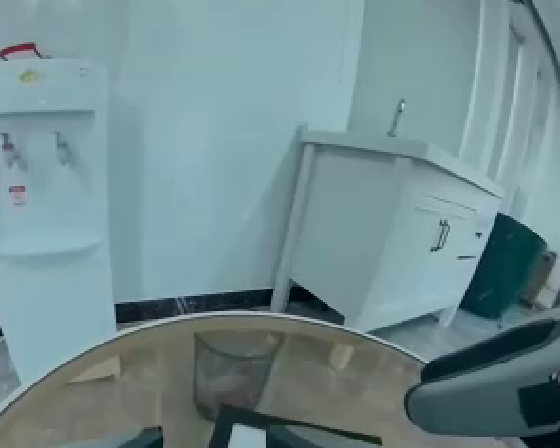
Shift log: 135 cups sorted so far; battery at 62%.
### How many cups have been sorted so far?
So far, 135 cups have been sorted.

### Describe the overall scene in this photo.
The view looks across a round tabletop toward pale walls with a dark baseboard. Several furnishings stand around the room, including a white unit with a faucet on top, and parts of a gripper show at the bottom edge.

### Which lies at a shorter distance from the camera: the white cabinet at 399,234 or the spot at 287,154? Reply in plain English.
That would be the white cabinet at 399,234.

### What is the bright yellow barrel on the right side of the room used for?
The barrel-like container on the right is dark green, not yellow, and its use isn't clear from the photo.

### Say the depth of the spot at 105,42. (Unit: inches) Reply in plain English.
Looks like 28.6 inches.

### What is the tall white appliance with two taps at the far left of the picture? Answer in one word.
Dispenser

